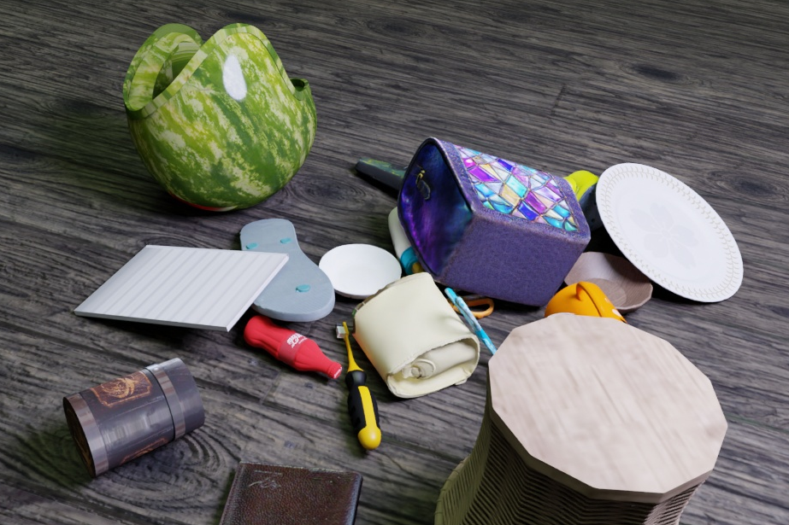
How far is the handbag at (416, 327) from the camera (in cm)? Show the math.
Opposite edges: (391, 283), (459, 384)
Real size across the line of sight ≈ 13.8 cm
Size in pixels = √((459 − 391)² + (384 − 283)²) = 122 px
Focal length ≈ 780 px
Depth = focal length × real size ÷ size in pixels = 780 × 13.8 ÷ 122 = 88.2 cm
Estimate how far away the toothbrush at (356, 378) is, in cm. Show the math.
Opposite edges: (341, 324), (373, 450)
Real size across the line of sight ≈ 14.2 cm
Size in pixels = √((373 − 341)² + (450 − 324)²) = 130 px
Depth = focal length × real size ÷ size in pixels = 780 × 14.2 ÷ 130 = 85.2 cm
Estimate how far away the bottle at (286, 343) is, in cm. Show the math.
Opposite edges: (245, 325), (340, 374)
Real size across the line of sight ≈ 12.0 cm
Size in pixels = √((340 − 245)² + (374 − 325)²) = 107 px
Depth = focal length × real size ÷ size in pixels = 780 × 12.0 ÷ 107 = 87.5 cm
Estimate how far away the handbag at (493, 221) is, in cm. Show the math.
Opposite edges: (398, 191), (584, 249)
Real size across the line of sight ≈ 25.0 cm
Size in pixels = √((584 − 398)² + (249 − 191)²) = 195 px
Depth = focal length × real size ÷ size in pixels = 780 × 25.0 ÷ 195 = 100.0 cm
